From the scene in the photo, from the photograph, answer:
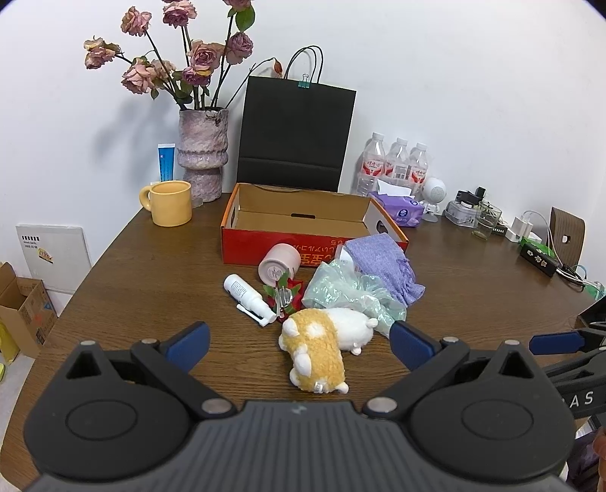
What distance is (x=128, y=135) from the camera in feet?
2.211

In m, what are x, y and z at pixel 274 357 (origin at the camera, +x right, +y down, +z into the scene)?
(-0.032, 0.126, 0.330)

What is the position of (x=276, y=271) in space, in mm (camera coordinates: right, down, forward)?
(-37, 27, 430)

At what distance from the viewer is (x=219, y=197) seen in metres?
0.736

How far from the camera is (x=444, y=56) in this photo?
625 mm

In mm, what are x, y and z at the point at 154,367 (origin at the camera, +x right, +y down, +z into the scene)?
(-43, 34, 71)

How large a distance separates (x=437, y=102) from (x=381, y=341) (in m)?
0.744

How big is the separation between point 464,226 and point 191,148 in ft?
2.861

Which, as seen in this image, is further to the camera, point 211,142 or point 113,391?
point 211,142

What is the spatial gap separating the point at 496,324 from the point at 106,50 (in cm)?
96.0

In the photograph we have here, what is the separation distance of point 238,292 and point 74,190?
820mm

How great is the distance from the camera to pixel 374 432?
0.159 ft

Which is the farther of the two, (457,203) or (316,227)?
(457,203)

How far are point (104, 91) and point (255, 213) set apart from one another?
62.1cm

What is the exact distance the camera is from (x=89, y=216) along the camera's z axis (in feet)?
2.572

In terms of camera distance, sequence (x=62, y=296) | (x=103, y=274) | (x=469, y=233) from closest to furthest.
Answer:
1. (x=103, y=274)
2. (x=469, y=233)
3. (x=62, y=296)

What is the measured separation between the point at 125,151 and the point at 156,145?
10.8cm

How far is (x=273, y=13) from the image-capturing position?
0.544 m

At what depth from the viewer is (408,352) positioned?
0.111m

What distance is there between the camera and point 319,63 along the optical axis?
2.090 ft

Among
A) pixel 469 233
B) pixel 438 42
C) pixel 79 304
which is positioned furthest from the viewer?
pixel 469 233

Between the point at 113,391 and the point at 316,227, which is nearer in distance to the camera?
the point at 113,391

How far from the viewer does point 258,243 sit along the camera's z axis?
464mm
